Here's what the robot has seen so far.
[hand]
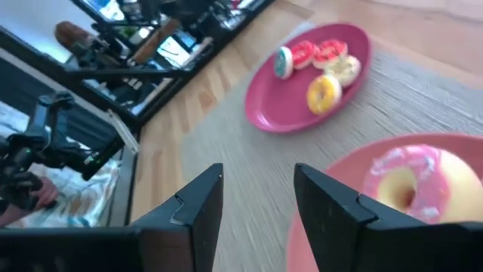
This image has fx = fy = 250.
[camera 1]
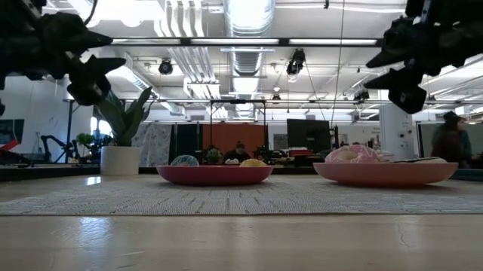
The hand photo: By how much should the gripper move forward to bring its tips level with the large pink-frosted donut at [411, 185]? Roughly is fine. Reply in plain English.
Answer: 6 cm.
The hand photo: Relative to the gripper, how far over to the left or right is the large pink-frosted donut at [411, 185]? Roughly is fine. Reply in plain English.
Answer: Probably 11 cm to the right.
